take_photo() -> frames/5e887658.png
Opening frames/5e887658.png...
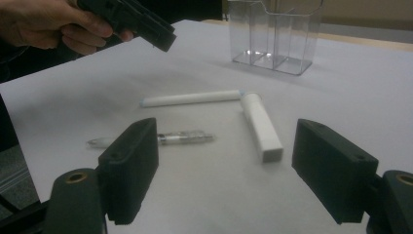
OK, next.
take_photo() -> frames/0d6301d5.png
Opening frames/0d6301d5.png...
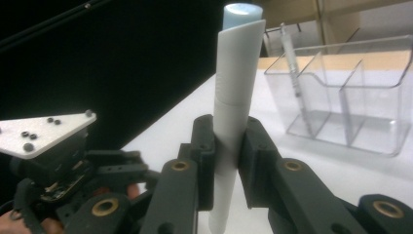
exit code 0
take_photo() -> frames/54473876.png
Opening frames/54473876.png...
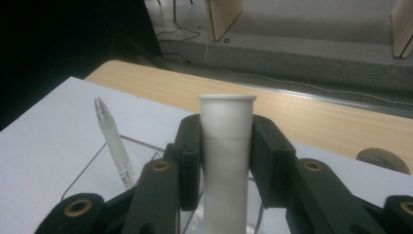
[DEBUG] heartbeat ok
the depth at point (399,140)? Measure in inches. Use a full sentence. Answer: From the lens, point (399,140) is about 10.1 inches away.
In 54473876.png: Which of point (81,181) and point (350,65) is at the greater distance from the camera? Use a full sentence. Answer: Of point (81,181) and point (350,65), the more distant from the viewpoint is point (350,65).
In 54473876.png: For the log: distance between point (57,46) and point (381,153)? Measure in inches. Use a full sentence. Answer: In the real scene, point (57,46) and point (381,153) are separated by 48.1 inches, point to point.
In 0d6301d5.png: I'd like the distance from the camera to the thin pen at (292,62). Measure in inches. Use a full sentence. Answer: The thin pen at (292,62) appears at a camera distance of 10.7 inches.
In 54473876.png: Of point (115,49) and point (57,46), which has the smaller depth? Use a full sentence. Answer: Weighing point (115,49) against point (57,46) for camera distance, the nearer is point (57,46).
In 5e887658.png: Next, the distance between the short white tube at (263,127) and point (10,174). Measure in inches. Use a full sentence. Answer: Between the short white tube at (263,127) and point (10,174), the distance is 58.7 inches.
